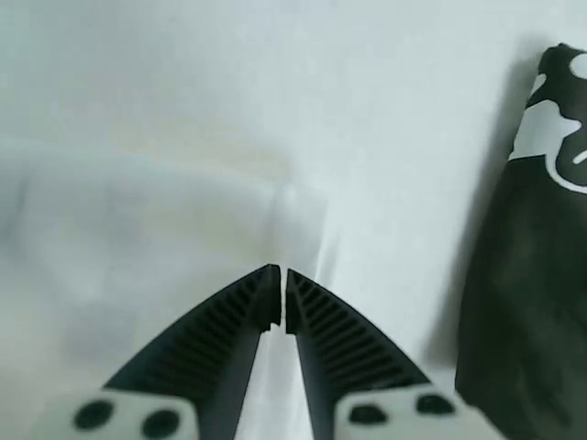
Looking through the camera, point (433,408) is about 8 cm away.
Along the camera's viewing axis, point (395,314) is 17 cm out.
The distance from point (395,314) to point (444,233) is 4 cm.
From where the picture was taken, point (523,222) is about 15 cm away.
Seen from the camera, point (47,138) lies at a depth of 16 cm.
Point (61,308) is at a depth of 16 cm.
